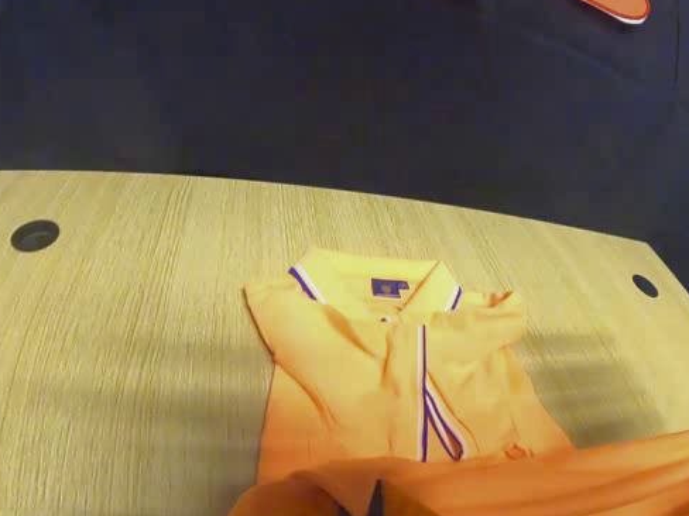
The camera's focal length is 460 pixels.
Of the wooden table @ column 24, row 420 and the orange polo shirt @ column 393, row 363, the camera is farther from the orange polo shirt.
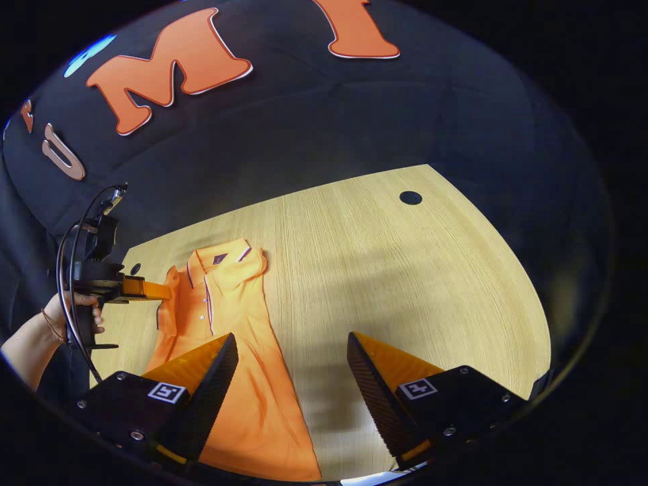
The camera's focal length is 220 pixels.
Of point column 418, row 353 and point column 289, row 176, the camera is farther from point column 289, row 176.
